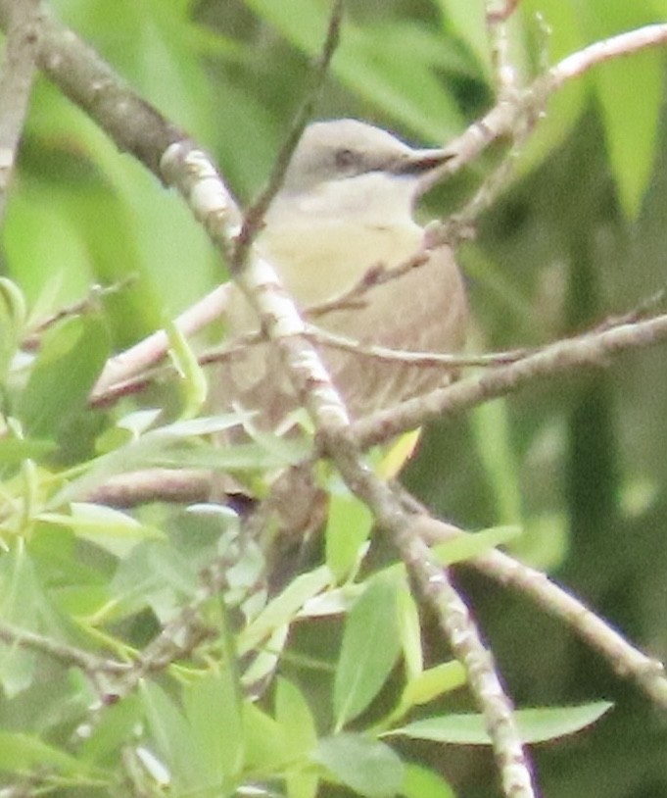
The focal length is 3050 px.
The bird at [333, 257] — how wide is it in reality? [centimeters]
5.2 centimeters
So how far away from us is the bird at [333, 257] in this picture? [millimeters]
752 millimeters
